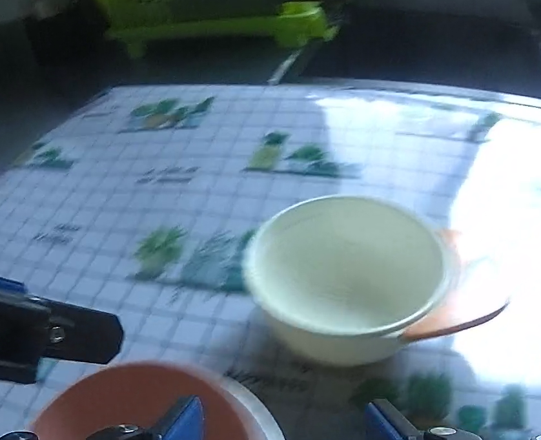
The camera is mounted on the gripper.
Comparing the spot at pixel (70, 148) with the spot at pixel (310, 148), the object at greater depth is the spot at pixel (70, 148).
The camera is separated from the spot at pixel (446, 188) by 37.4 centimeters.
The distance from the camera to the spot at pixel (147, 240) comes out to 37.4 centimeters.
